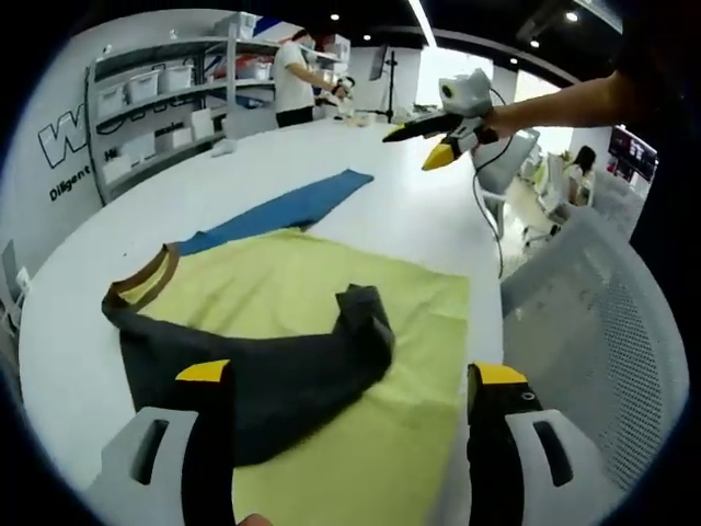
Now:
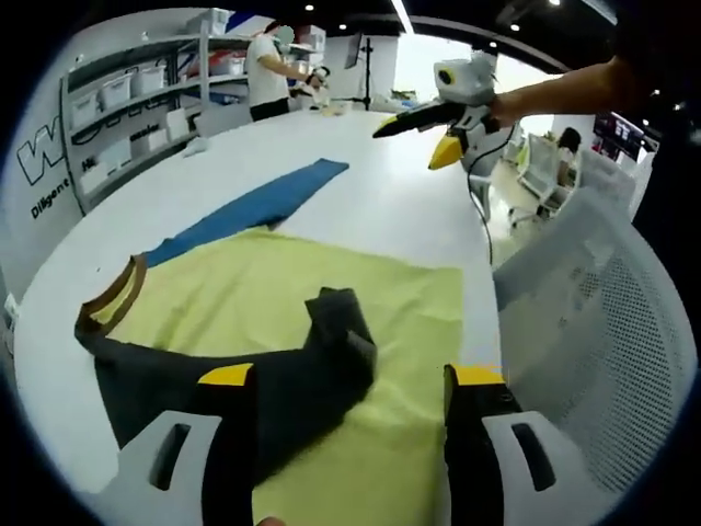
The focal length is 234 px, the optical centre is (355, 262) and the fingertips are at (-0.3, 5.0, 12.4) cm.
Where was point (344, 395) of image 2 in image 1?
[364, 376]
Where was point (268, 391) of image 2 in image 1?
[287, 372]
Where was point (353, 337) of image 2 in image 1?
[379, 326]
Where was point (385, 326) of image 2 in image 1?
[402, 320]
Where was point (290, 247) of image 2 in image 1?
[320, 247]
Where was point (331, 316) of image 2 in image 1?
[357, 308]
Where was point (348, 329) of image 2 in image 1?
[375, 318]
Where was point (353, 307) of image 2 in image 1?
[376, 302]
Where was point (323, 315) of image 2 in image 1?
[350, 307]
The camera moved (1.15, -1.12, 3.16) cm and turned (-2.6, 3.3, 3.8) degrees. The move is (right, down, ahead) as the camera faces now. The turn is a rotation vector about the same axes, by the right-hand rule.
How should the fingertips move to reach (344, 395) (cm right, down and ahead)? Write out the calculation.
Match in image 1: (364, 376)
Lens distortion: too large to triangulate
Depth by eye: about 14.3 cm
Right of the camera: about -0.7 cm
Down from the camera: about 9.2 cm
Offset = (right, down, depth) - fingertips = (-0.7, 9.2, 14.3) - (-0.3, 5.0, 12.4) = (-0.4, 4.2, 1.9) cm
If I closed now, would that point be between the fingertips? no
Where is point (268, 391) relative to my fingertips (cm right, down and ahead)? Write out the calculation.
Match in image 1: (287, 372)
Lens distortion: too large to triangulate
Depth by eye: about 13.9 cm
Right of the camera: about -6.1 cm
Down from the camera: about 9.2 cm
Offset = (right, down, depth) - fingertips = (-6.1, 9.2, 13.9) - (-0.3, 5.0, 12.4) = (-5.8, 4.2, 1.5) cm
If I closed now, would that point be between the fingertips? no
